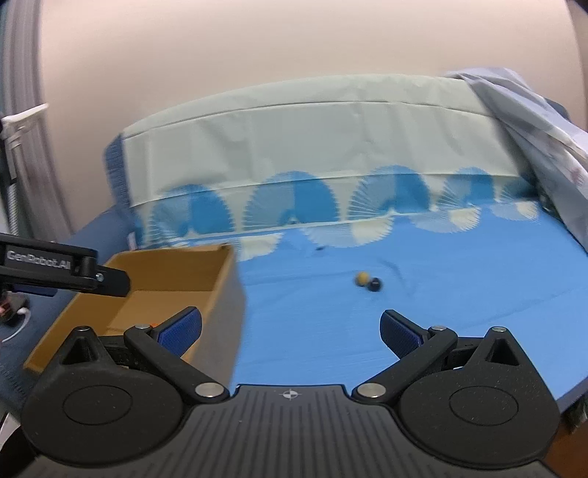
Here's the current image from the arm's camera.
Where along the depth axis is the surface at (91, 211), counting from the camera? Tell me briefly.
The estimated depth of the surface at (91, 211) from the camera is 0.955 m.
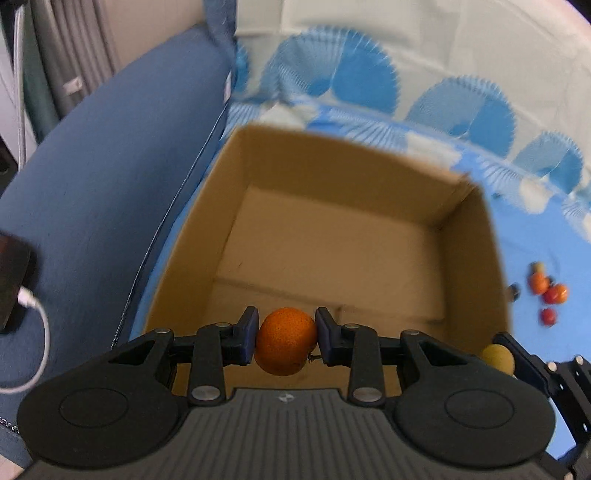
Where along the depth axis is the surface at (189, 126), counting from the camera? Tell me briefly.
The estimated depth of the surface at (189, 126) from the camera is 0.331 m.
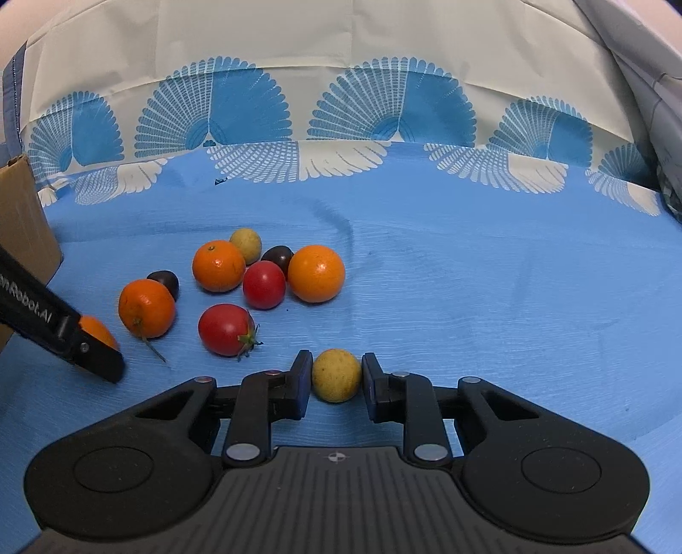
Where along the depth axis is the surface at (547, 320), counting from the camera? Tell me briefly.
The estimated depth of the surface at (547, 320) from the camera is 0.188 m.
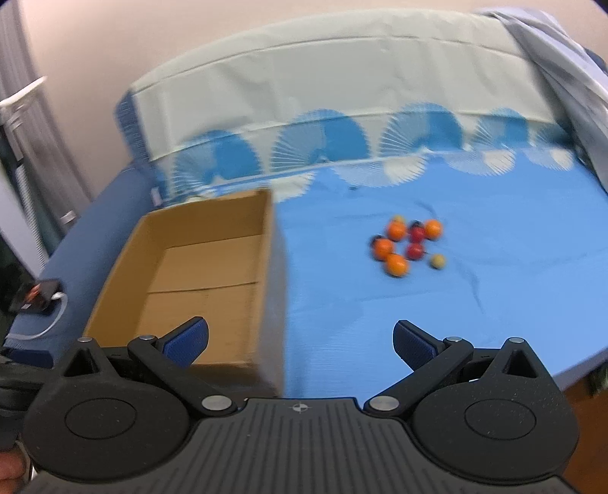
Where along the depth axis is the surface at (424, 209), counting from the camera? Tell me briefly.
The estimated depth of the surface at (424, 209) from the camera is 0.569 m.
